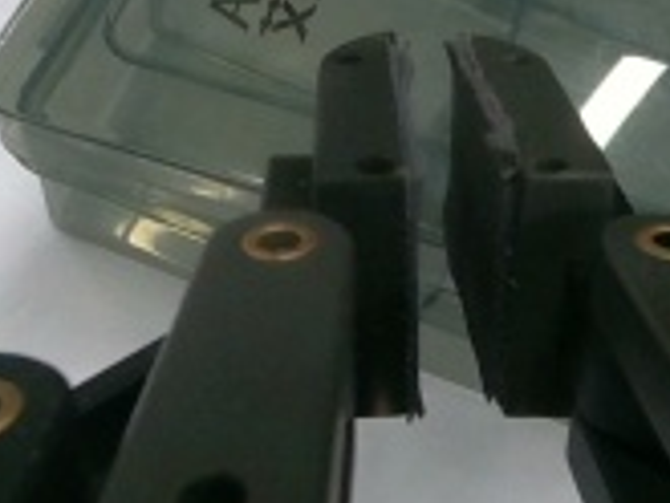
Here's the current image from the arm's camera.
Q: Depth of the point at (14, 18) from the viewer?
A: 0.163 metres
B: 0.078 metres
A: A: 0.163 metres
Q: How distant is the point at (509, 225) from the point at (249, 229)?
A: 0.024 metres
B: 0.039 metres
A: A: 0.024 metres
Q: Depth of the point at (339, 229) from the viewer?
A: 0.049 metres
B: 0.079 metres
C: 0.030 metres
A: B: 0.079 metres
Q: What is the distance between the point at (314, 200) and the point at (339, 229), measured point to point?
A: 0.006 metres
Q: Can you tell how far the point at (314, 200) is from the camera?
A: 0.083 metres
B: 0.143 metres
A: A: 0.083 metres
